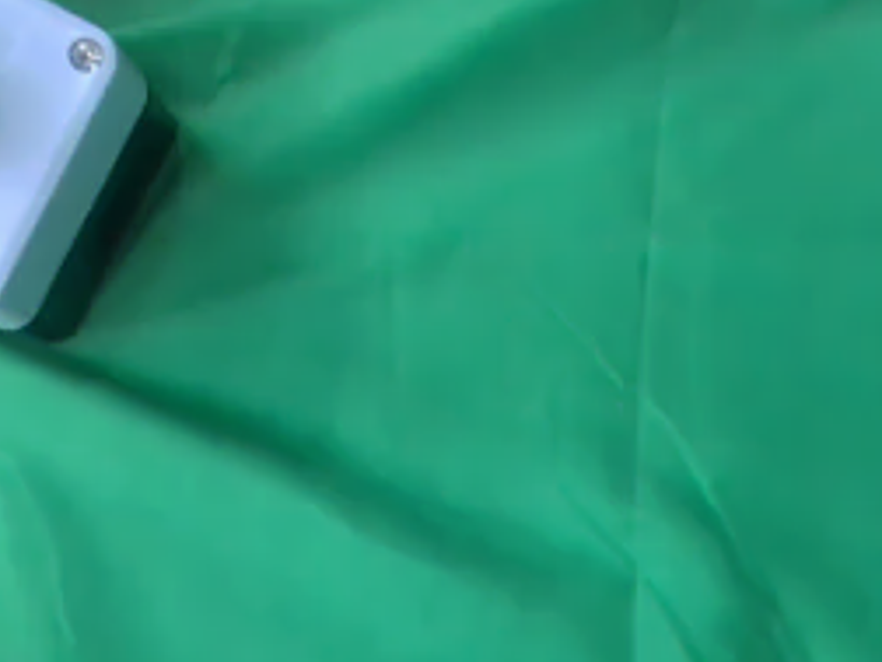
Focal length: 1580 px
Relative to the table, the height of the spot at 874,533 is 0.0 centimeters.
